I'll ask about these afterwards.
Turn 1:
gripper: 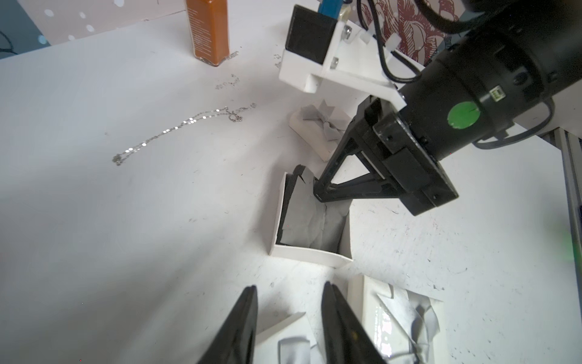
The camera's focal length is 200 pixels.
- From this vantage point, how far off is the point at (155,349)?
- approx. 15.0cm
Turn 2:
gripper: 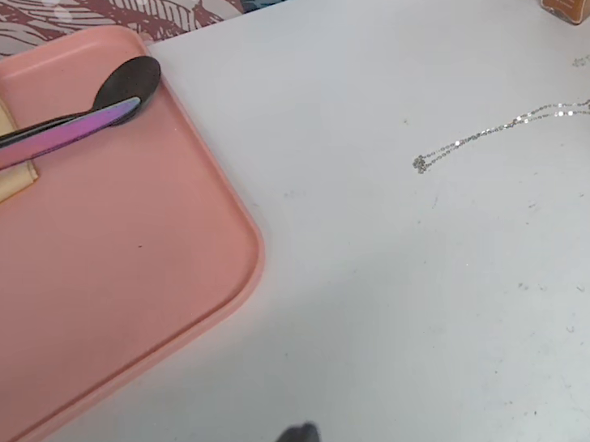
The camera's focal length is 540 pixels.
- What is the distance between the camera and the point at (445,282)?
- approx. 30.7cm
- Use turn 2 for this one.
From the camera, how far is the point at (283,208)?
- approx. 36.0cm
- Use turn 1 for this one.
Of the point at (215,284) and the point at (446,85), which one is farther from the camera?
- the point at (215,284)
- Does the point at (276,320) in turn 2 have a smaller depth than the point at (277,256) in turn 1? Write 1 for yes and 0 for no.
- 0
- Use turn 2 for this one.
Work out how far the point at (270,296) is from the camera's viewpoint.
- approx. 32.9cm
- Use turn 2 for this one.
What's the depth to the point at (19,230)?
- approx. 38.8cm
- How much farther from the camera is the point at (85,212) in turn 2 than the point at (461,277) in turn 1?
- 15.8cm
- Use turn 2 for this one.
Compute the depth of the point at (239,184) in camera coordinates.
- approx. 37.6cm
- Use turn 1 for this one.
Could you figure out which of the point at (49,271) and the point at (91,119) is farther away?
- the point at (91,119)
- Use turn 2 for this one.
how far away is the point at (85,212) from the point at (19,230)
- approx. 3.5cm
